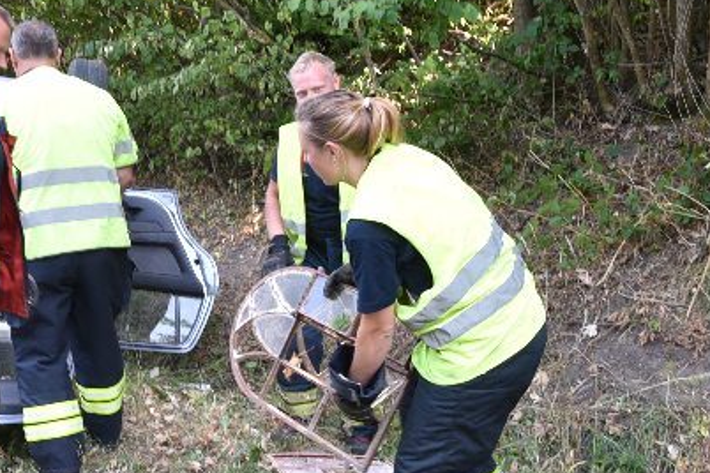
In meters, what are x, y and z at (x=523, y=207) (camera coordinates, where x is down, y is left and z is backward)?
(-0.19, -1.10, -6.47)

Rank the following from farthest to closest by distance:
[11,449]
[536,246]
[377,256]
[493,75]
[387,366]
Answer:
[493,75] → [536,246] → [11,449] → [387,366] → [377,256]

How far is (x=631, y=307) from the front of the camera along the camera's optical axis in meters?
5.47

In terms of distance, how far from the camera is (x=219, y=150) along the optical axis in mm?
8052

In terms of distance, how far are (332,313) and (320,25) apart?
12.0ft

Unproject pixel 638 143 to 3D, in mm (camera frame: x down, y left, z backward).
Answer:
(-590, -1816, -6461)

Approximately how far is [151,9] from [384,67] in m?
1.79

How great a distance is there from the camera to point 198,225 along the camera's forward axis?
25.7 ft

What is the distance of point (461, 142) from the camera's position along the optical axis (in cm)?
694

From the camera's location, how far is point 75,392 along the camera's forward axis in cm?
430

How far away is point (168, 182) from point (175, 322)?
10.3 ft

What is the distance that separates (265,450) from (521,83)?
3.69 metres

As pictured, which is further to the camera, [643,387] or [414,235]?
[643,387]

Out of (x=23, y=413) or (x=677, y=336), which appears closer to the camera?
(x=23, y=413)

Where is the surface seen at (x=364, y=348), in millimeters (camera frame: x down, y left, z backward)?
(377, -31, -3230)

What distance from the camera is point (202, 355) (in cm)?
580

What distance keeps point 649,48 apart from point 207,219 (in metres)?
3.54

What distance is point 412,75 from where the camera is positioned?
21.9 ft

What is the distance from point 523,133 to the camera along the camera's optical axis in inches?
273

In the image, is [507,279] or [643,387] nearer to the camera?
[507,279]

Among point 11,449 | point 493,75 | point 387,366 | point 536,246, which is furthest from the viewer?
point 493,75

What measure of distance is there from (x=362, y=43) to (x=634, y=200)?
6.49 ft

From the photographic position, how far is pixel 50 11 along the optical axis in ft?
23.7
